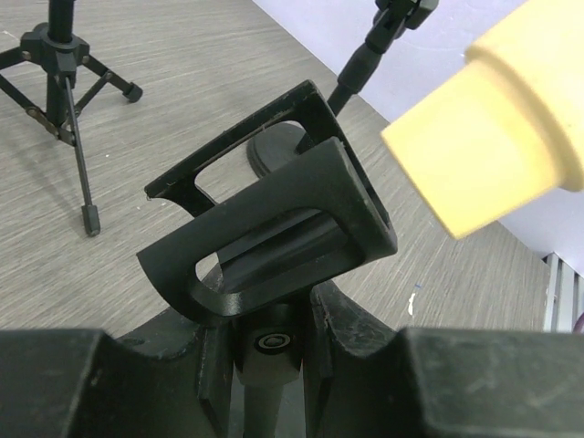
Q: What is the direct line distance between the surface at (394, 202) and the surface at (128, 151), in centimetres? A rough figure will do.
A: Around 31 cm
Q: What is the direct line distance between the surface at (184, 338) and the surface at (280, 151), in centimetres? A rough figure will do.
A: Around 36 cm
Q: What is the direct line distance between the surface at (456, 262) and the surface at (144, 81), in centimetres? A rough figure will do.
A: Around 41 cm
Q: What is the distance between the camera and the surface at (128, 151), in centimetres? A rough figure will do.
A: Around 34 cm
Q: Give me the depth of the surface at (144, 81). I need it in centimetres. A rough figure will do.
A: Around 40 cm
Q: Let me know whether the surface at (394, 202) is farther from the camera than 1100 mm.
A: No
